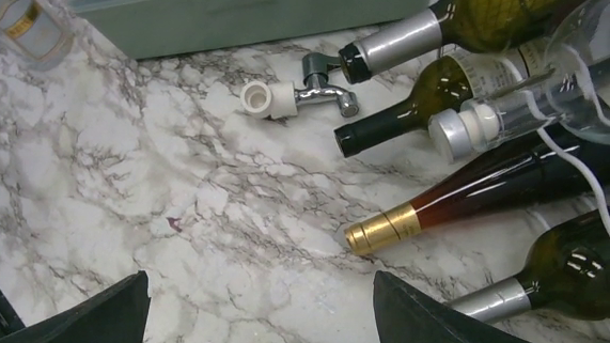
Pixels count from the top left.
Which side of centre, left or right, is the only one the wine bottle at x=565, y=277 is absent from?
Answer: Left.
Which half of the photo could you skip when looking for the white label at x=487, y=74, right or left?
Answer: Left.
